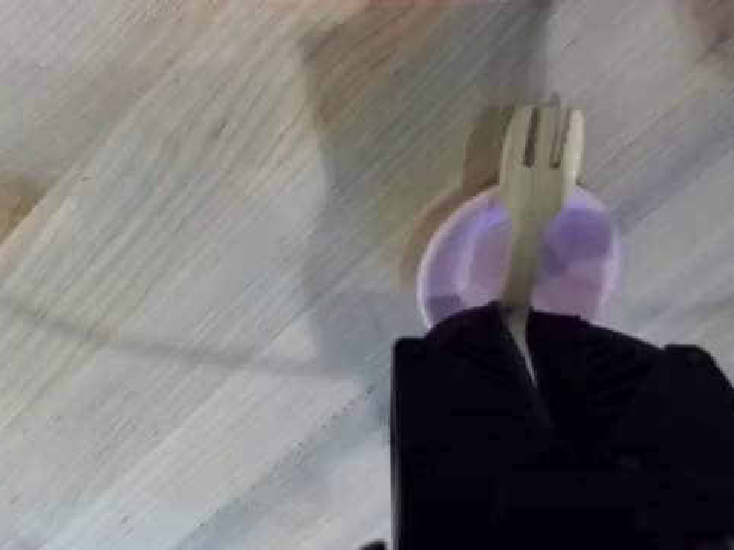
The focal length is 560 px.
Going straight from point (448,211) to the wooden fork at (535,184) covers 3.3 centimeters.
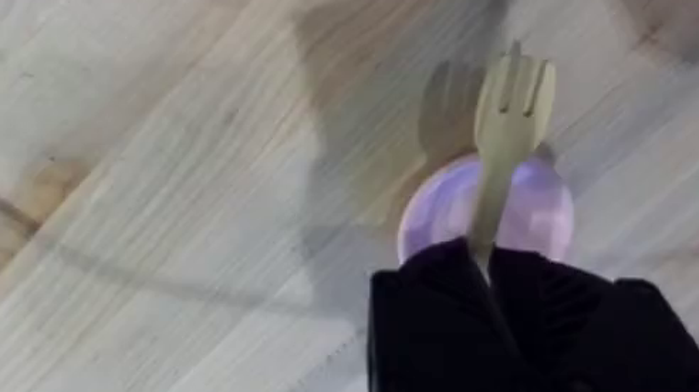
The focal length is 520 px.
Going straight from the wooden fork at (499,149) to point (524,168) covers 2.7 centimeters.
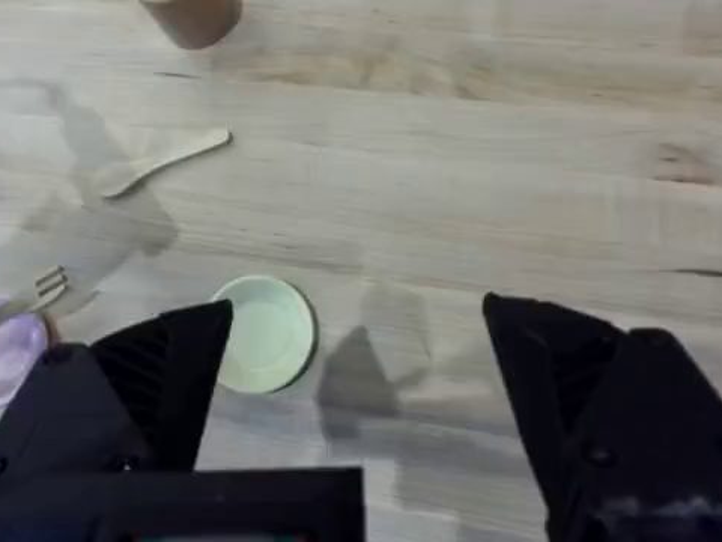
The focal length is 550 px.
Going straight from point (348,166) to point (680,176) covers 22.2 centimeters.
